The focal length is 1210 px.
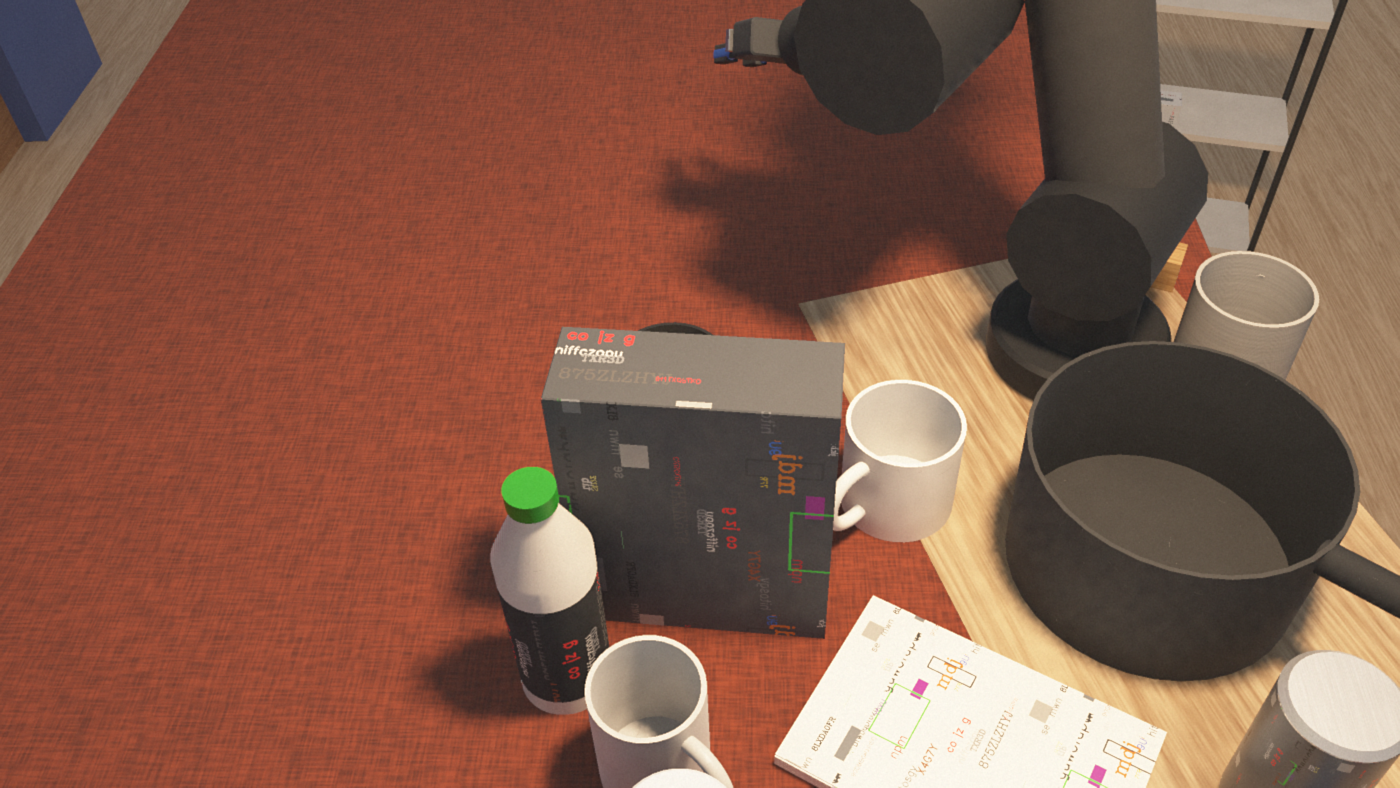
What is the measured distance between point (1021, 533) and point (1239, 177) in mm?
1983

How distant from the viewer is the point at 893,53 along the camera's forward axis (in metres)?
0.748

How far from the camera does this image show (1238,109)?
2220 millimetres

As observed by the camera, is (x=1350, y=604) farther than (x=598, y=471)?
Yes

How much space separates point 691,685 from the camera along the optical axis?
72.1 cm

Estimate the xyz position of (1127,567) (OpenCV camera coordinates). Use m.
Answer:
(0.253, 0.102, 0.716)

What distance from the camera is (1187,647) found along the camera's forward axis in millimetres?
750

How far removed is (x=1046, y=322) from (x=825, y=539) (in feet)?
1.040

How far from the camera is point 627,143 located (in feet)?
4.024

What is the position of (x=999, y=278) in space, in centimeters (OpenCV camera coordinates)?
(26.2, -10.1, 106.1)

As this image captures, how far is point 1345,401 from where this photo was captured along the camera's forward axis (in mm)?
2043

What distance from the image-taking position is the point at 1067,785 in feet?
2.366

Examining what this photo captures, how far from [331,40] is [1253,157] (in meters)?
1.954

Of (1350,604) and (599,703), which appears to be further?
(1350,604)

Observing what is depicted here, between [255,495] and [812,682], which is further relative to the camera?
[255,495]

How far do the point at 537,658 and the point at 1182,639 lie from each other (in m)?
0.395

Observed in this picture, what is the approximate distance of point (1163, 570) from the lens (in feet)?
2.305
